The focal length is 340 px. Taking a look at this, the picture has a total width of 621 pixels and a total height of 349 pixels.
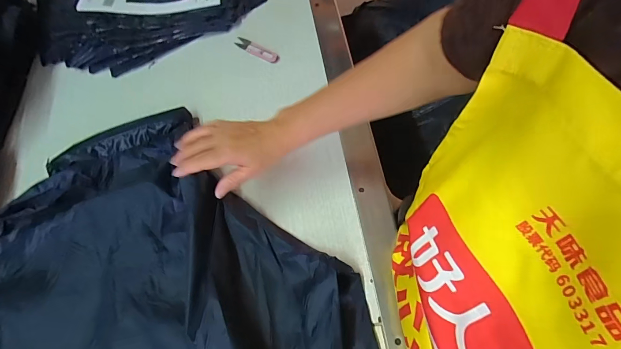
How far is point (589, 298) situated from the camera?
6.07 inches

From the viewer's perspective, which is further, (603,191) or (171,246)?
(171,246)

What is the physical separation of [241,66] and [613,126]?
567 millimetres

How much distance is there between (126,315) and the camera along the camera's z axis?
1.465 feet

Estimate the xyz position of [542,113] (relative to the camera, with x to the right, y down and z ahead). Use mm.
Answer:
(125, -33, 180)

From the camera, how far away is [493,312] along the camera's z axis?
0.202 m

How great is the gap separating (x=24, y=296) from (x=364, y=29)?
3.380 feet

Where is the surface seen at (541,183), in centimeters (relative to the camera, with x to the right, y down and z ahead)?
(12.3, 0.5, 17.8)

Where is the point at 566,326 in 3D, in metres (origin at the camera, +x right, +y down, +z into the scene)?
(0.124, 0.074, 0.163)

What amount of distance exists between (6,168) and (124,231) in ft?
0.960

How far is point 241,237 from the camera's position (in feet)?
1.507

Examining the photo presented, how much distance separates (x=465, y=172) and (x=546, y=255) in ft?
0.206

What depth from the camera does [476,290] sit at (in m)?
0.212

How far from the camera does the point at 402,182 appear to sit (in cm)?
115.6

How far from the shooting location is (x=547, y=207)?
0.177 m

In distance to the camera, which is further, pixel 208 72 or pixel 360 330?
pixel 208 72

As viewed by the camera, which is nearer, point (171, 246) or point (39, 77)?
point (171, 246)

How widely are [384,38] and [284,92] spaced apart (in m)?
0.578

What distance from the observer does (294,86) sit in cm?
59.3

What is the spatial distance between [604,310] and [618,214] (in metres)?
0.043

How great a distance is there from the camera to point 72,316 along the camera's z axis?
17.98 inches

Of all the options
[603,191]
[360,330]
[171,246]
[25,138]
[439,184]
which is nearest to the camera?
[603,191]

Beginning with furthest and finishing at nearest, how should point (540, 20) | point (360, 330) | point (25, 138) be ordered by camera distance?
point (25, 138), point (360, 330), point (540, 20)
